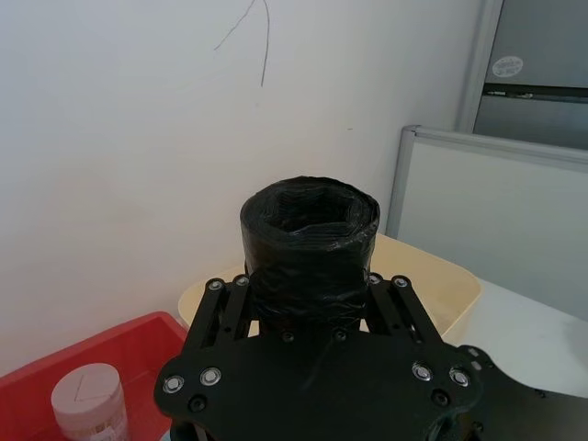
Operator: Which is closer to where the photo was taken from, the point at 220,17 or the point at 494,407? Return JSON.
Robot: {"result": "point at 494,407"}
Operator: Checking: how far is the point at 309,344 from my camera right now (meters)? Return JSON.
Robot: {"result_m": 0.116}
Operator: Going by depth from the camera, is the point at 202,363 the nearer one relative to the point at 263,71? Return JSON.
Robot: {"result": true}
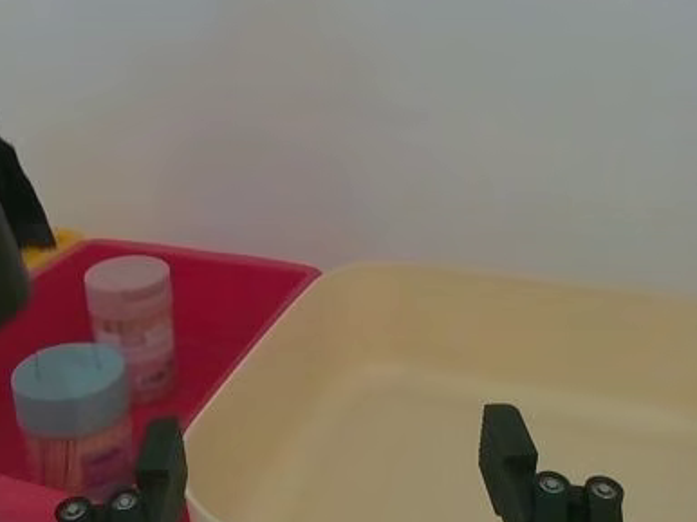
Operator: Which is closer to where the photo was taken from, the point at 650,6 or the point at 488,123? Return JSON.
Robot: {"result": "point at 650,6"}
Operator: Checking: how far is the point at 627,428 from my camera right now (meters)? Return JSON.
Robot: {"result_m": 0.406}
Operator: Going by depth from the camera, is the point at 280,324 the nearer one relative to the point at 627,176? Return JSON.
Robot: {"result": true}
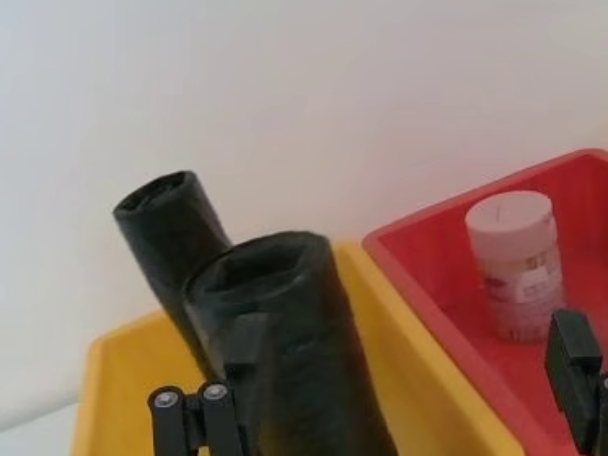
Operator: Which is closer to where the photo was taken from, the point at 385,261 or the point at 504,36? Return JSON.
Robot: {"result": "point at 385,261"}
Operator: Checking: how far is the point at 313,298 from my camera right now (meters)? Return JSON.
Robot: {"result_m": 0.178}
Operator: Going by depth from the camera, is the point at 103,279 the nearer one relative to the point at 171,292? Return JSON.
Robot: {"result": false}
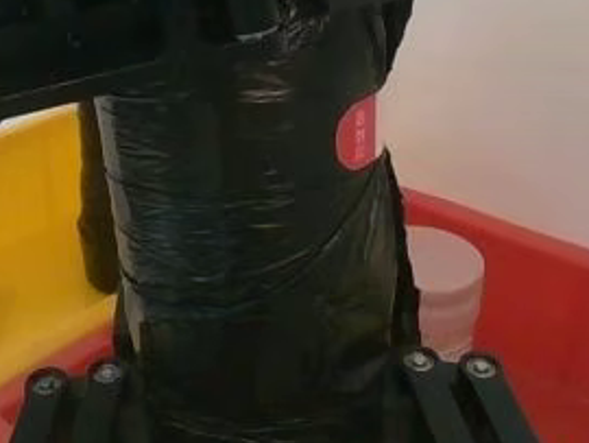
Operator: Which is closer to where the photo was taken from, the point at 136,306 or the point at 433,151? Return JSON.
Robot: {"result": "point at 136,306"}
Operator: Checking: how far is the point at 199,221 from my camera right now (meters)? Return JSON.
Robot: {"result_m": 0.124}
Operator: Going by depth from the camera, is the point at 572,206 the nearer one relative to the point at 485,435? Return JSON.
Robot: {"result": false}
